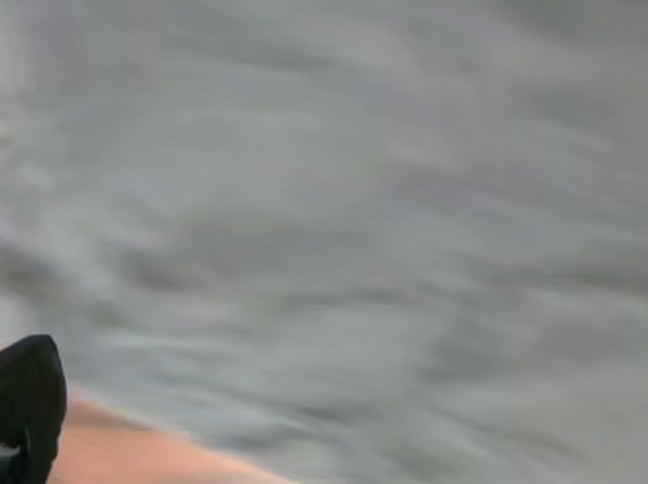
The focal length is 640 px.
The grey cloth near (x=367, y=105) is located 14 cm from the end effector's fingertips.
